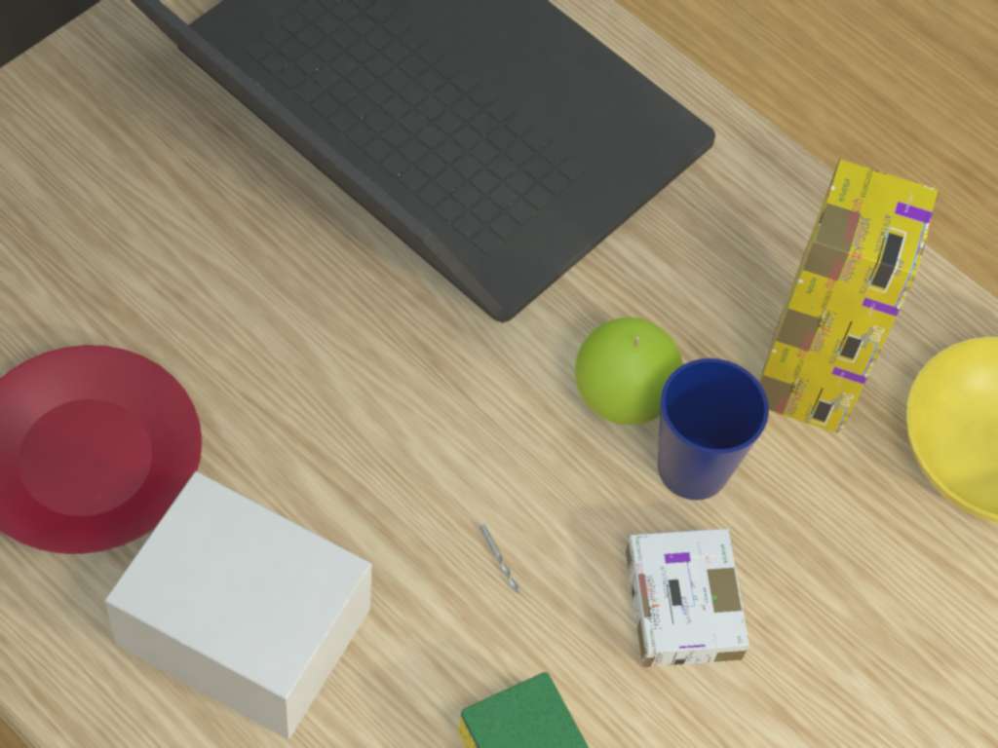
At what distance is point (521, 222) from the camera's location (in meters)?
1.444

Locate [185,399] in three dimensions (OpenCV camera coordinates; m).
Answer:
(-0.217, 0.018, 1.344)

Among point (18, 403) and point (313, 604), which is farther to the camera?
point (18, 403)

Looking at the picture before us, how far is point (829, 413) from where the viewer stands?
1.369 metres

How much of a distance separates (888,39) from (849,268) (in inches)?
48.77

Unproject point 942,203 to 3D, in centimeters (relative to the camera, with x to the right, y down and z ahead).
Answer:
(51.7, -19.9, 226.6)

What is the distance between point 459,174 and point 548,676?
1.357ft

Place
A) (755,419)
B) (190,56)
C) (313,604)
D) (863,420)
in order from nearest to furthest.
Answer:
1. (313,604)
2. (755,419)
3. (863,420)
4. (190,56)

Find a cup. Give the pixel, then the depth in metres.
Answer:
[710, 421], 1.355 metres

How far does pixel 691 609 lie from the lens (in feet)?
4.208

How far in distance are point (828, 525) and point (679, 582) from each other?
5.08 inches

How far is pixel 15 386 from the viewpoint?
1343 mm

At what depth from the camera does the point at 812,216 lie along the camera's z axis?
4.860 feet

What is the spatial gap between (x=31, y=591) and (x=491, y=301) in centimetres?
36.8

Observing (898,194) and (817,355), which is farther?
(817,355)

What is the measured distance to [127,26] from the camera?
152.6 centimetres

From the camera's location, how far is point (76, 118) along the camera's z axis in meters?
1.479

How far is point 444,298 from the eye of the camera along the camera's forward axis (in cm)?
142.2
